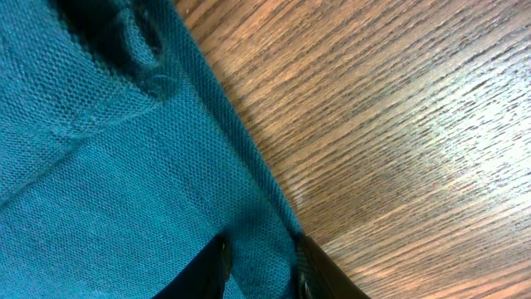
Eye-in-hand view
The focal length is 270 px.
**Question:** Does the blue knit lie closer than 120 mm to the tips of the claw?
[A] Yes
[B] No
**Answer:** [A]

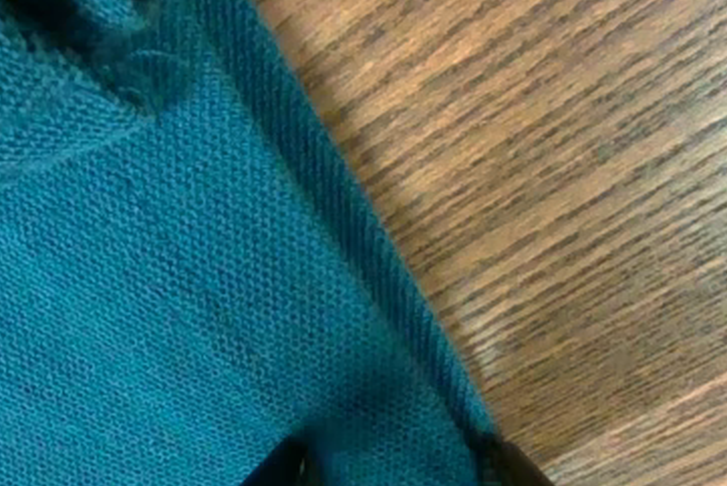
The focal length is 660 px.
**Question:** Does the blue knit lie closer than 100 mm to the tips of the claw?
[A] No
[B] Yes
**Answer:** [B]

